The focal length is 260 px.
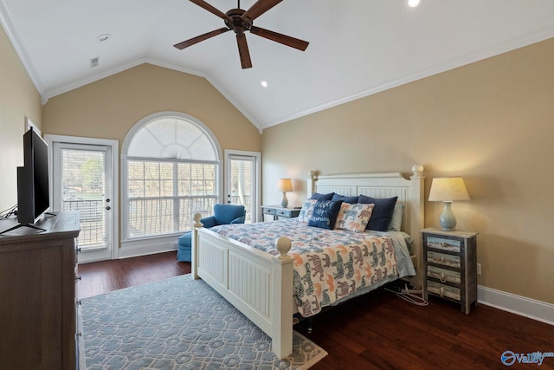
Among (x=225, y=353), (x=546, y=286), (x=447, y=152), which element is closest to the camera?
(x=225, y=353)

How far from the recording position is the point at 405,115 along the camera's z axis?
11.4 ft

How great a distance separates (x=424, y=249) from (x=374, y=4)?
8.94ft

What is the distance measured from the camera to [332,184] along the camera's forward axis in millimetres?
4328

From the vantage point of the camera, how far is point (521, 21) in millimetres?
2436

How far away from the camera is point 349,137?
421 cm

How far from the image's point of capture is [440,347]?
6.87ft

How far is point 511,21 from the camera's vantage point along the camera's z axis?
2.47m

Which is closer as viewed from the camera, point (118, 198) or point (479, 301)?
point (479, 301)

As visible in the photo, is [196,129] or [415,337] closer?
[415,337]

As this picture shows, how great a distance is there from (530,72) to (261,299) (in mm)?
3285

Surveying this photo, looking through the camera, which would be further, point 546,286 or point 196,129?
point 196,129

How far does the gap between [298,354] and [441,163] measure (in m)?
2.63

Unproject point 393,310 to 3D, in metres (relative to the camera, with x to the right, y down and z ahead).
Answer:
(1.20, 1.30, 2.71)

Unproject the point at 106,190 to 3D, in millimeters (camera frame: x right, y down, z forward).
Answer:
(-2883, 88, 4453)

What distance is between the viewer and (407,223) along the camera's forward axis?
334cm

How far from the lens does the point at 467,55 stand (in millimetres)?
2867

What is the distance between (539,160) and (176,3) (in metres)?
4.27

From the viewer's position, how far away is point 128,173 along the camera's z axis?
15.3 feet

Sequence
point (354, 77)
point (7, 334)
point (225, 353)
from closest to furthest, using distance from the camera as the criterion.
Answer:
1. point (7, 334)
2. point (225, 353)
3. point (354, 77)

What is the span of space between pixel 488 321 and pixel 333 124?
3.23 m

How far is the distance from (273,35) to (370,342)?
9.66 feet

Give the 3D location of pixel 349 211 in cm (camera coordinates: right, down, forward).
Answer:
(91, 34, 332)
